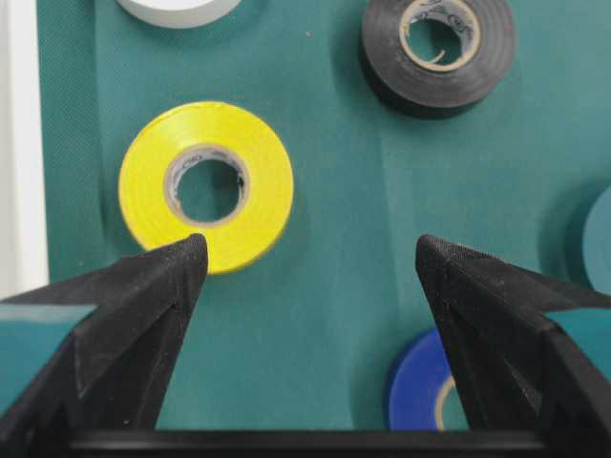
distance from camera to the surface at (159, 239) - 256 millimeters
the surface at (159, 239) to the surface at (438, 161) straight line - 132 millimeters
the surface at (437, 413) depth from viewpoint - 252 millimeters
depth of the surface at (438, 161) - 285 millimeters
the surface at (568, 120) depth (from camera) - 290 millimeters
